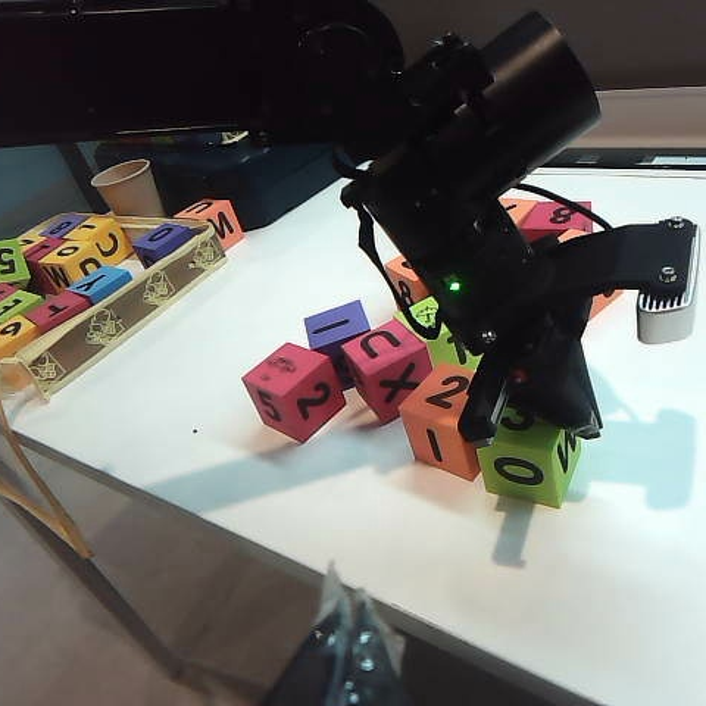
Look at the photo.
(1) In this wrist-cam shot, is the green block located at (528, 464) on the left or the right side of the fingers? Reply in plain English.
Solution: That's right.
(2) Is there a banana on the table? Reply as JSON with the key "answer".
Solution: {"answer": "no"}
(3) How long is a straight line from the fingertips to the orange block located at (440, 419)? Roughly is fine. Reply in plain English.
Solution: The orange block located at (440, 419) is 33 centimeters away.
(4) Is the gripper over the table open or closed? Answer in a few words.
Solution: Partly open, around a block
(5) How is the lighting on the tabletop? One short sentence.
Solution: The white tabletop is brightly lit, with some soft shadows.
